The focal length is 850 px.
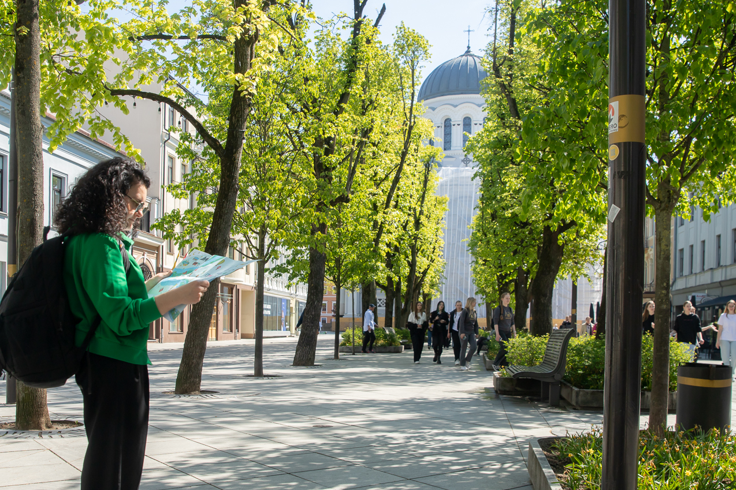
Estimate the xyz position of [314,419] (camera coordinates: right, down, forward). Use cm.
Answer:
(-66, 216, 1051)

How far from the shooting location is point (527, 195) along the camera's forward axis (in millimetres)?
9544

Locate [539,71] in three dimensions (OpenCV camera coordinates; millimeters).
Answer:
(2077, -2103, 10326)

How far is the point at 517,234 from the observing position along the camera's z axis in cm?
2312

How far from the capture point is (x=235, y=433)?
9090 mm

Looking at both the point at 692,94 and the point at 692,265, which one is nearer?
the point at 692,94

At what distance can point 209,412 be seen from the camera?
10.9 metres

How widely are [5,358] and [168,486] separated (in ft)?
9.08

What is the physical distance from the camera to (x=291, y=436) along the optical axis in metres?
8.99

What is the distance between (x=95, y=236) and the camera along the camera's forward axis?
13.0ft

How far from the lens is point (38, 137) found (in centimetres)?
889

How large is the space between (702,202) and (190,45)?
749 centimetres

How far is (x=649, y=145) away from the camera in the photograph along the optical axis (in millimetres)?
8125

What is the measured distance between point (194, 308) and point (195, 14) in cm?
450

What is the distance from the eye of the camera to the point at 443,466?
7314mm

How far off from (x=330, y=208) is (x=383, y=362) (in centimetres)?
624

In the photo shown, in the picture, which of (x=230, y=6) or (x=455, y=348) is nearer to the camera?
(x=230, y=6)

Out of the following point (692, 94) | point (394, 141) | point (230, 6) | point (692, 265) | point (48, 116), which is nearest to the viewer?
point (692, 94)

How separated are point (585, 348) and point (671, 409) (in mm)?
1711

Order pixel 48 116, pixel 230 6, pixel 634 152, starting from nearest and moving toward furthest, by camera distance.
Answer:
pixel 634 152, pixel 230 6, pixel 48 116

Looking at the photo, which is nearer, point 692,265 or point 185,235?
point 185,235

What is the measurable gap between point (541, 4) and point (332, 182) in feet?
20.9

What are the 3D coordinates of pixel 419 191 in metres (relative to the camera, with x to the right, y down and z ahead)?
(2.07, -2.17, 34.41)
